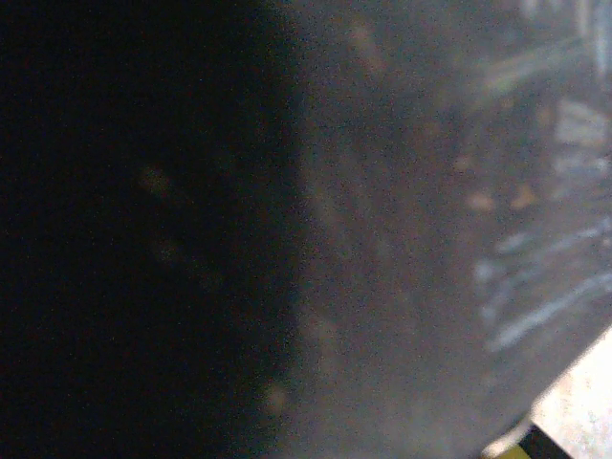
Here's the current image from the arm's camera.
> Find the distance between point (x=596, y=438) and the camera. In millimeters, please. Return JSON.
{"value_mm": 322}
